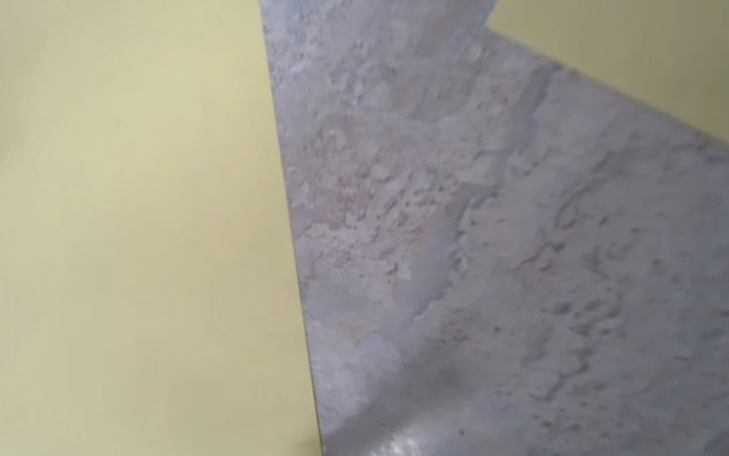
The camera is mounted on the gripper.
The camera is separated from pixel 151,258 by 118 mm.
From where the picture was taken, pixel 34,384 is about 141 mm away.
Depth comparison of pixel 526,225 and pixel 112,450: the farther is pixel 112,450.
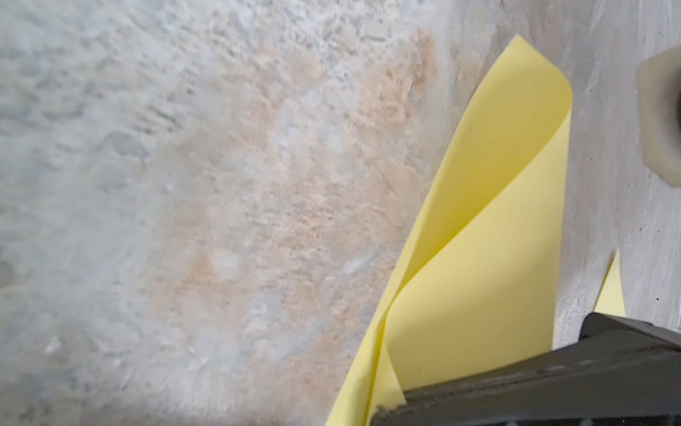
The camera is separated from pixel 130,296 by 64 mm.
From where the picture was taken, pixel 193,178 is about 70 mm away.
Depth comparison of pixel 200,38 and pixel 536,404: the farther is pixel 536,404.
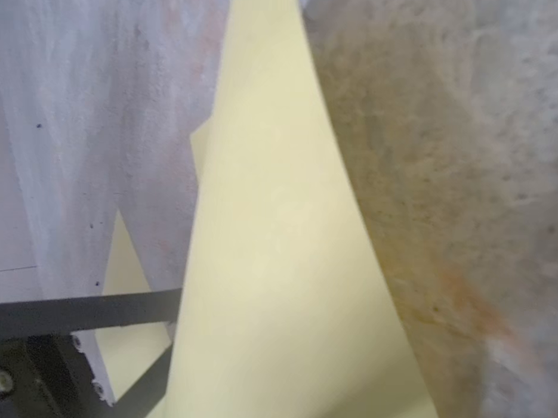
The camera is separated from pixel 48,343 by 154 mm.
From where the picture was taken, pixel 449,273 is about 86 mm away.
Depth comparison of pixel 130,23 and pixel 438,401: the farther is pixel 130,23.
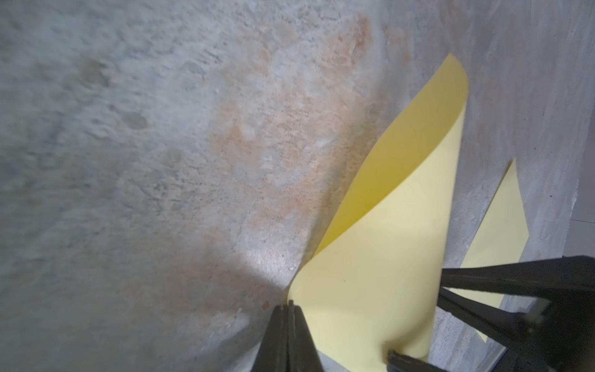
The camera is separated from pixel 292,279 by 93 mm.
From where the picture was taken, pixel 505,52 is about 170 mm away.
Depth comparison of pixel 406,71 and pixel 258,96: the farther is pixel 406,71.
